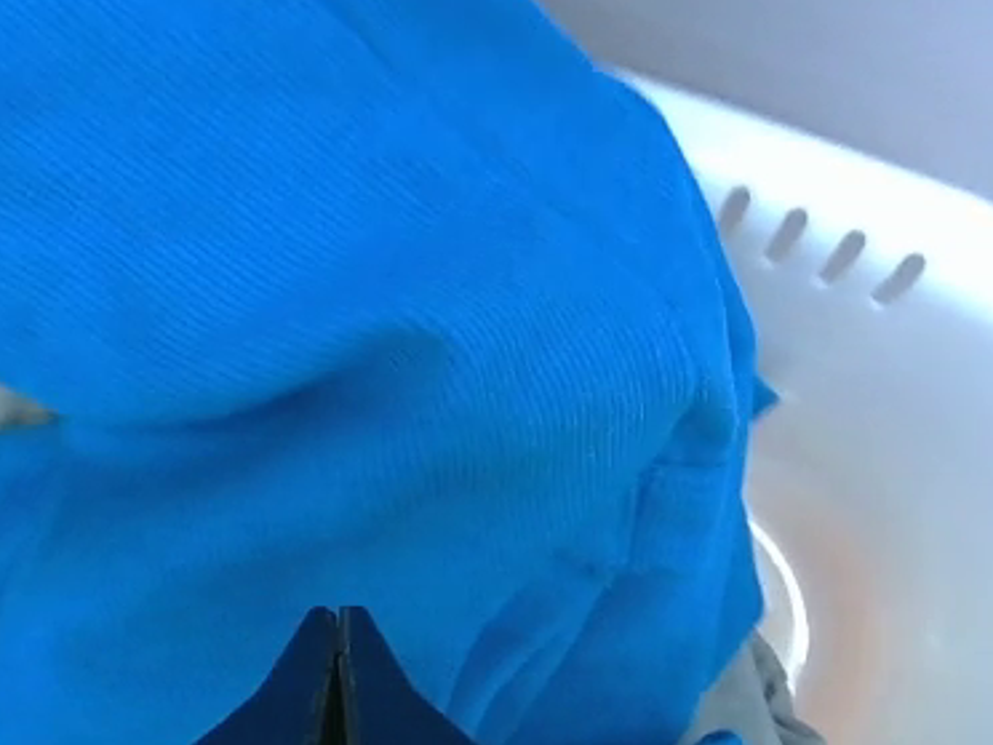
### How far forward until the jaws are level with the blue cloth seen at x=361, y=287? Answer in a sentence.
The forward distance from the fingertips along the gripper's pointing direction to the blue cloth is 3.5 centimeters.

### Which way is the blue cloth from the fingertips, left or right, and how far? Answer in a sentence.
The side-to-side move that centers the gripper on the blue cloth is 0.3 centimeters right.

